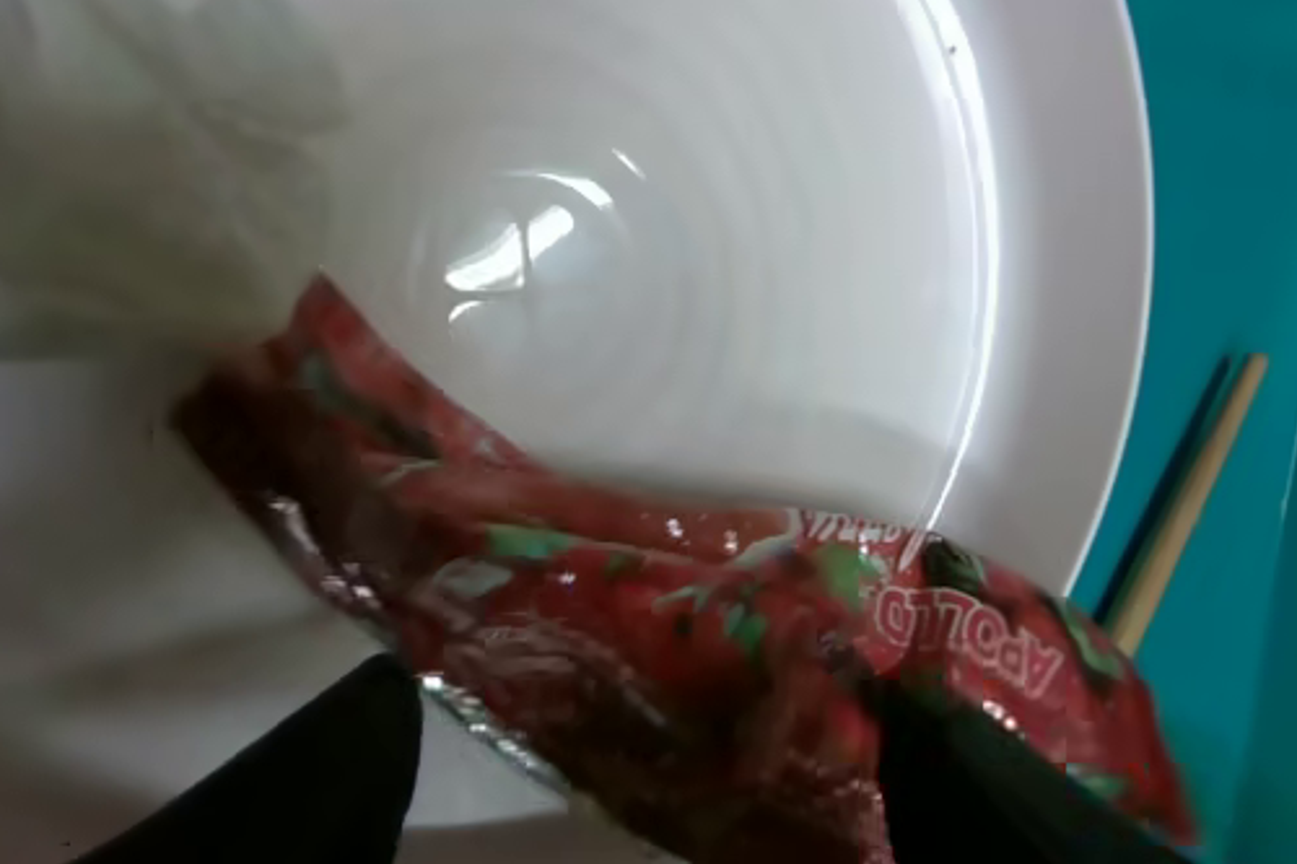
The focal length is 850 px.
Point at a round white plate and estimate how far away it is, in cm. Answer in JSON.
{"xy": [740, 164], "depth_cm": 12.1}
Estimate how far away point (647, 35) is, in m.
0.113
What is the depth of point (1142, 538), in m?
0.167
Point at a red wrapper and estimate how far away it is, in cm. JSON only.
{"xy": [654, 629], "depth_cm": 9.5}
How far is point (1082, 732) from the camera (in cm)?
11.3
